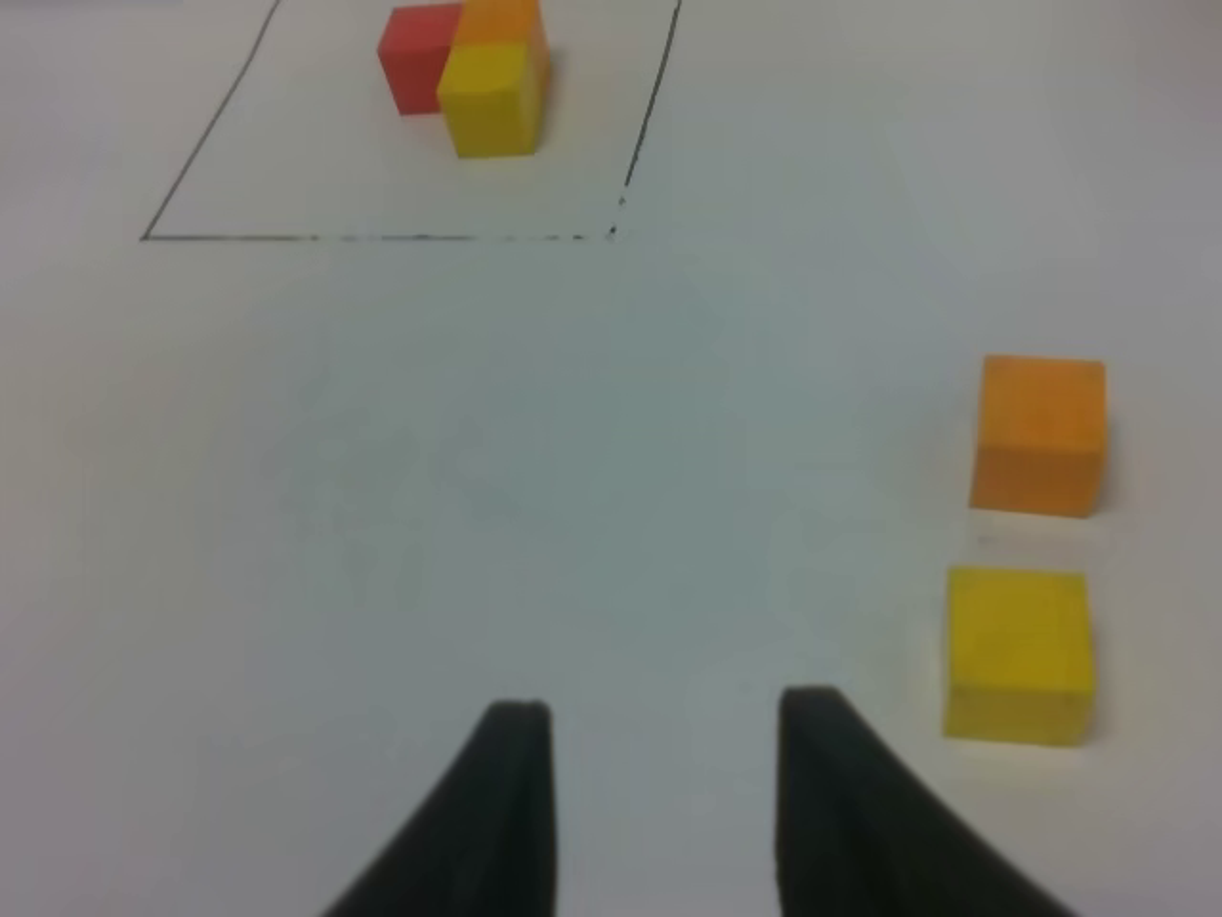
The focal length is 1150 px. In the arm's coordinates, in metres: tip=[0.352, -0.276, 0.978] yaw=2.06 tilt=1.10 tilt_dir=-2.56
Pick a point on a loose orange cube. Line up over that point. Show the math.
Loose orange cube: pixel (1039, 436)
Going straight down, the gripper lands: below the image
Error right in the image ~ 0.105 m
Error up in the image ~ 0.204 m
Image right, in the arm's axes = (cos(yaw), sin(yaw)) = (cos(2.06), sin(2.06)) = (-0.470, 0.883)
Image up, in the arm's axes = (-sin(yaw), cos(yaw)) = (-0.883, -0.470)
Move = error right * image right + error up * image up = 0.105 * (-0.470, 0.883) + 0.204 * (-0.883, -0.470) = (-0.229, -0.003) m
Target = tip + move = (0.352, -0.276) + (-0.229, -0.003) = (0.123, -0.279) m
Length of the move = sqrt((-0.229)**2 + (-0.003)**2) = 0.229 m
Lined up to begin with (within 0.02 m)? 0.229 >= 0.02, so no
